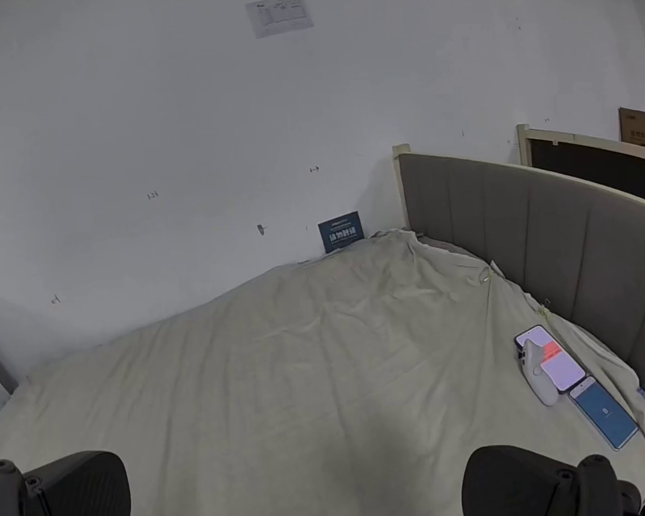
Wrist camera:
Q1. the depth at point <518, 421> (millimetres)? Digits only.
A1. 396

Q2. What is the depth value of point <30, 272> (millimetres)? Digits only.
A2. 917

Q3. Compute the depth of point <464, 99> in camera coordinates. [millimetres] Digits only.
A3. 1231

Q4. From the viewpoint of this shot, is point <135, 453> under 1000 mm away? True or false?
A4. True.

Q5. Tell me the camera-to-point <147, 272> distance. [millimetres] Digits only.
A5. 1096

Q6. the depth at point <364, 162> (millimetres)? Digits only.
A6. 1215

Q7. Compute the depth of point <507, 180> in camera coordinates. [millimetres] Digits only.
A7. 632

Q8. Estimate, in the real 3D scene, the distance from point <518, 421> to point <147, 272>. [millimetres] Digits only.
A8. 1271

